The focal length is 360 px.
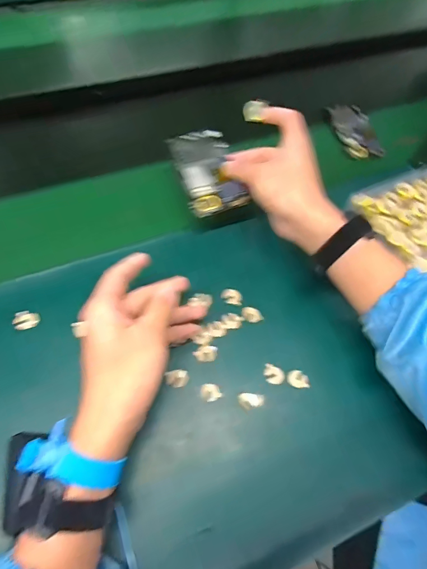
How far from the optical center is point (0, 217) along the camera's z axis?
0.52 metres

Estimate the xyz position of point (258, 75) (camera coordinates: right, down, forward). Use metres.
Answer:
(0.100, -0.468, 0.809)

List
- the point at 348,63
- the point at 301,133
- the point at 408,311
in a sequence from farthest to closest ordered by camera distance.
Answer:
the point at 348,63 > the point at 301,133 > the point at 408,311

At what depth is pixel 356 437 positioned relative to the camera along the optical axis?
1.238 ft

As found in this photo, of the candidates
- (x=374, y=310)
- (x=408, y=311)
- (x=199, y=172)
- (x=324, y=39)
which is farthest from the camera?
(x=324, y=39)

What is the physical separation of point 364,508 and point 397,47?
0.97 meters

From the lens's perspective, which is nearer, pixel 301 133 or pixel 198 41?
pixel 301 133

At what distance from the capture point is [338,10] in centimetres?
72.4

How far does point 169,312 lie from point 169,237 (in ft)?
0.44

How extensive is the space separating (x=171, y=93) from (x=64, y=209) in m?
0.46

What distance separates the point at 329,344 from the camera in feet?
1.34

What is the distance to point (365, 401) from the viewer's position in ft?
1.25

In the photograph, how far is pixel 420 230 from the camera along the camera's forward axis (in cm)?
40.1

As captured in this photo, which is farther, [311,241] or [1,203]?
[1,203]

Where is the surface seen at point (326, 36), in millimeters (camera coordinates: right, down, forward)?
(236, -517, 751)

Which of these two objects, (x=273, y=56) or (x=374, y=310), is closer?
(x=374, y=310)

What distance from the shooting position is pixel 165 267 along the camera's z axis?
17.02 inches

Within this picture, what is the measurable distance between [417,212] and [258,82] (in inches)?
22.11

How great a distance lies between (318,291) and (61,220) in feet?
1.42

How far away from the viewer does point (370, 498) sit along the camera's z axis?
36.0 centimetres

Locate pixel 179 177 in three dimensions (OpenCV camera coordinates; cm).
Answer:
(-4.0, -12.6, 42.4)

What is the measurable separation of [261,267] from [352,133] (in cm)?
34.4

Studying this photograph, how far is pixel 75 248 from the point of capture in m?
0.62
